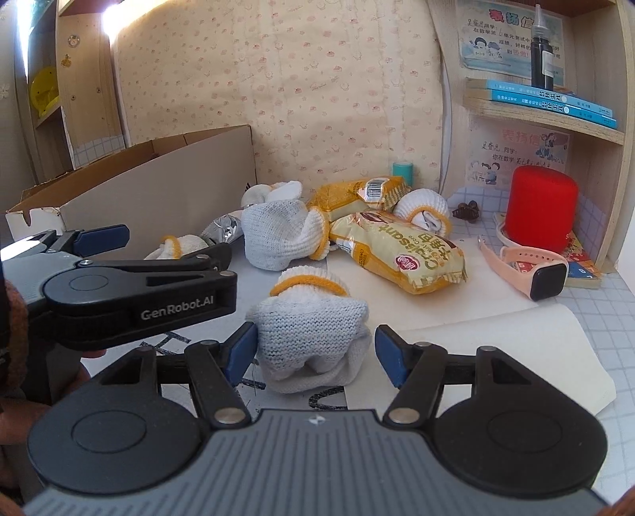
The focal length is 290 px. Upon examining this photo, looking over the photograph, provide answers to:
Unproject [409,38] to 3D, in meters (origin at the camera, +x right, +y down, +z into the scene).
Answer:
(0.107, -0.259, 0.265)

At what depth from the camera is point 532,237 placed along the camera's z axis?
0.743 feet

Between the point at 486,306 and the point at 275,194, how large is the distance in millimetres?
241

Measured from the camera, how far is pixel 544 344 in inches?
6.25

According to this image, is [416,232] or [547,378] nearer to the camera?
[547,378]

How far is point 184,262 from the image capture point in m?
0.14

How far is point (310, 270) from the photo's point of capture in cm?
15.1

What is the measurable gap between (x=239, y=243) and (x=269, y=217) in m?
0.07

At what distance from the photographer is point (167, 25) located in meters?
0.33

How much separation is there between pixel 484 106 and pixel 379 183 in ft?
0.43

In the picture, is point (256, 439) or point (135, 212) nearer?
point (256, 439)

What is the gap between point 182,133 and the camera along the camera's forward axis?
437mm

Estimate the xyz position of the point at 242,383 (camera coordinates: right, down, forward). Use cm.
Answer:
(-4.8, 7.8, 17.1)

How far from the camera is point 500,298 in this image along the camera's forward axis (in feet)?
0.68

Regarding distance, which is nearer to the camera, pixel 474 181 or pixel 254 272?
pixel 254 272

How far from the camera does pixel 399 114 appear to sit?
328mm

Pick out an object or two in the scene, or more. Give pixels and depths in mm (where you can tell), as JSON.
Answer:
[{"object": "pink smartwatch", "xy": [532, 266]}, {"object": "larger glove", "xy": [282, 234], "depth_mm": 260}, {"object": "red cylinder", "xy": [544, 208], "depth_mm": 209}]

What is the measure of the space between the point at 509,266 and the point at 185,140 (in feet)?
1.61
